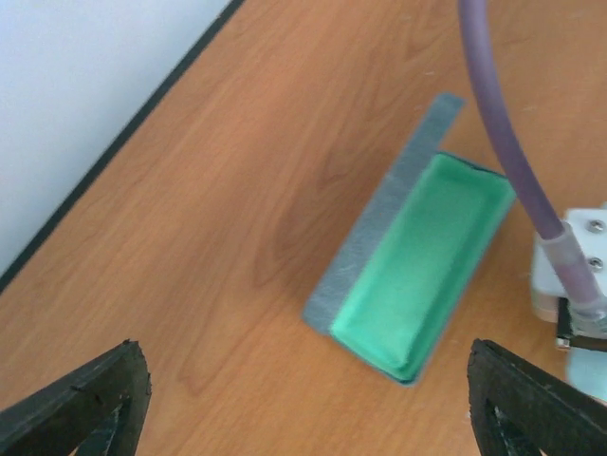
Q1. Guess how far the grey lid at (379, 223) is from the lens. Roughly is fine. Write numbers in words.
A1. twenty centimetres

Q2. What's the depth to the spot at pixel (225, 313)? Roughly is fine. Write numbers in words.
A2. twenty-nine centimetres

Q3. From this vantage point, how far off is the spot at pixel (175, 48)? Roughly is fine. Write numbers in words.
A3. thirty-nine centimetres

Q4. What's the distance from my viewpoint to the spot at pixel (482, 133)? Roughly is fine. Write numbers in words.
A4. twenty-nine centimetres

Q5. What depth does the camera see the spot at pixel (455, 332) at? Roughly is fine. Write numbers in words.
A5. twenty-five centimetres

Q6. I want to know how far the spot at pixel (435, 114) is from the camera. Roughly is fine. Write numbers in words.
A6. twenty-two centimetres

